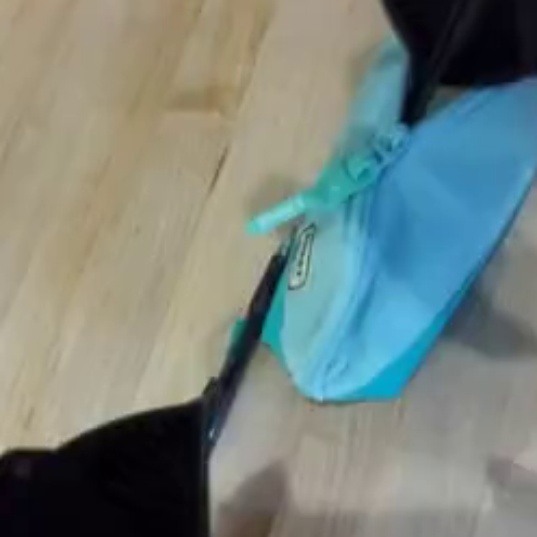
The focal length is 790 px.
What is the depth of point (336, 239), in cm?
33.4
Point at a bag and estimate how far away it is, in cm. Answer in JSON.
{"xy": [408, 206], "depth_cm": 34.0}
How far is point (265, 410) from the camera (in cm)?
40.7
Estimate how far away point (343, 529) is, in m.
0.382
